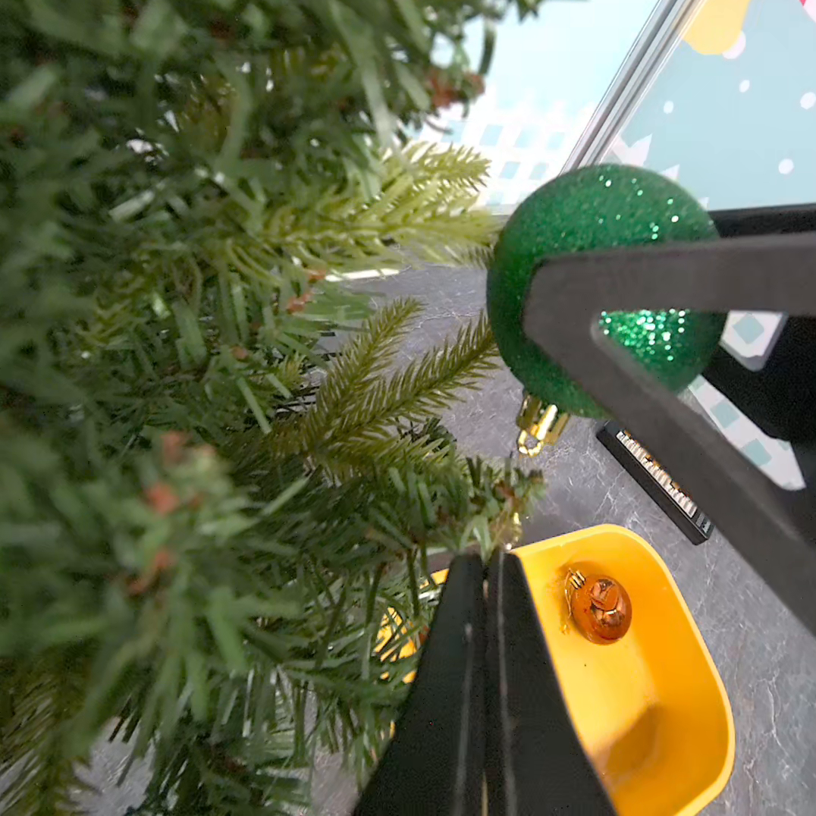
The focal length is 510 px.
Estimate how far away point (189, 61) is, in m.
0.06
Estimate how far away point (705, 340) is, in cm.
10.8
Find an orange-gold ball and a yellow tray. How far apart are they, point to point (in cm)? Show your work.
Orange-gold ball: at (602, 612), depth ≈ 39.5 cm
Yellow tray: at (648, 704), depth ≈ 40.0 cm
Difference across the image ≈ 7.9 cm
Depth difference = 40.0 − 39.5 = 0.5 cm
Total distance = √(difference across the image² + depth difference²) = √(7.9² + 0.5²) = 7.9 cm
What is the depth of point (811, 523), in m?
0.09
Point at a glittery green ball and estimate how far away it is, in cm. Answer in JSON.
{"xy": [602, 207], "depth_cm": 10.7}
